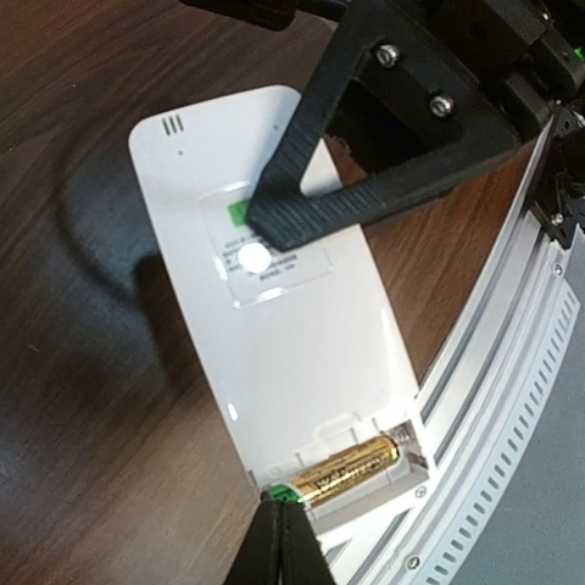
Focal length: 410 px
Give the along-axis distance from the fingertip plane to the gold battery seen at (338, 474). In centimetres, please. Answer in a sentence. Counting only the direction the gripper points, the gold battery seen at (338, 474) is ahead of the jaw tips by 1.3 centimetres.
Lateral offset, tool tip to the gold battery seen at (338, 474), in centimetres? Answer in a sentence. I need to move sideways to line up with the gold battery seen at (338, 474), and the move is 1.5 centimetres right.
